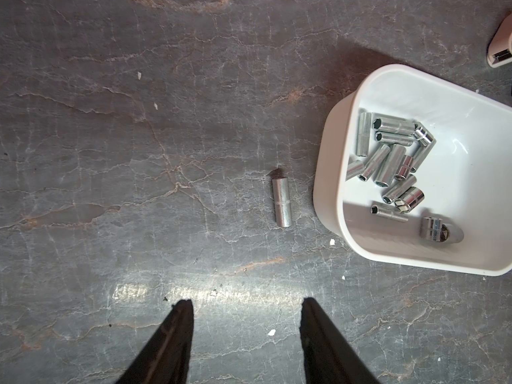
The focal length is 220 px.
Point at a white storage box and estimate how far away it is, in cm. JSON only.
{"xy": [478, 173], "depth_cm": 29.1}
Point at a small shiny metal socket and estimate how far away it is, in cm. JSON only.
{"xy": [376, 160], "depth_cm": 26.2}
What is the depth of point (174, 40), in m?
0.215
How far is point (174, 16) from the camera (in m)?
0.214
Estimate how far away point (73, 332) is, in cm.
20.2
